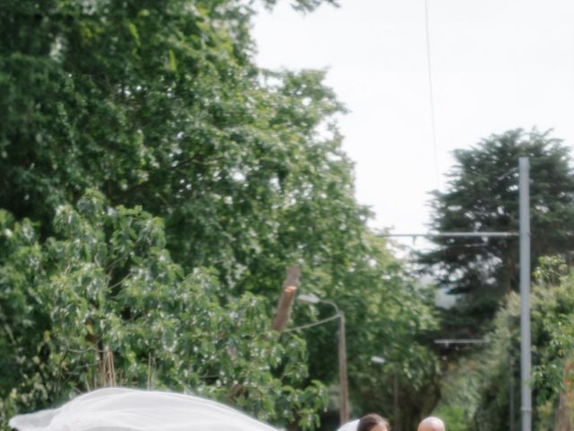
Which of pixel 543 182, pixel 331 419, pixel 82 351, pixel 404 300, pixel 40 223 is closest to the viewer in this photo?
pixel 82 351

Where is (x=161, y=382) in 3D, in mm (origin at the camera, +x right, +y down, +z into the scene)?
(-1691, 2260, 17766)

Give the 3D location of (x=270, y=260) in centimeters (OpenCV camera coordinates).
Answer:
(-34, 92, 2681)

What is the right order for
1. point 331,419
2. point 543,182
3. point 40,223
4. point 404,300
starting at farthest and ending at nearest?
1. point 331,419
2. point 543,182
3. point 404,300
4. point 40,223

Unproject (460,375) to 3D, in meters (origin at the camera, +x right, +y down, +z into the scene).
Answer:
(6.89, 6.36, 52.19)

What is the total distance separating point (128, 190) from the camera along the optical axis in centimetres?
2522

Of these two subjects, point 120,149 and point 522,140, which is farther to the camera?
point 522,140

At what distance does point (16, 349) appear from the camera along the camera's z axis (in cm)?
2236

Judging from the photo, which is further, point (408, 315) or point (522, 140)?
point (522, 140)

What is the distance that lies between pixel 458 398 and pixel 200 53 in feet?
114

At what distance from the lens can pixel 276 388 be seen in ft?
63.1

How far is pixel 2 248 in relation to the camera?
67.7ft

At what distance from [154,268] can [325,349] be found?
2070 cm

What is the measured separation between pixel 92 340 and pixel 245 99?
24.9ft

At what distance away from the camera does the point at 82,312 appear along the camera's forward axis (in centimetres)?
1750

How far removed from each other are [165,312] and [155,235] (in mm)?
1267

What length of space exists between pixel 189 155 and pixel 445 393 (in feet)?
108

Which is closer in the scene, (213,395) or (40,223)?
(213,395)

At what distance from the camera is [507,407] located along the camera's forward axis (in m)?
43.8

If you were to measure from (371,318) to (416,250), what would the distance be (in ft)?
34.7

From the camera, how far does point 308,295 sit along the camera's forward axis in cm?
2756

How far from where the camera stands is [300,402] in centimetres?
1975

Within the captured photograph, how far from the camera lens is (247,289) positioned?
26719 millimetres
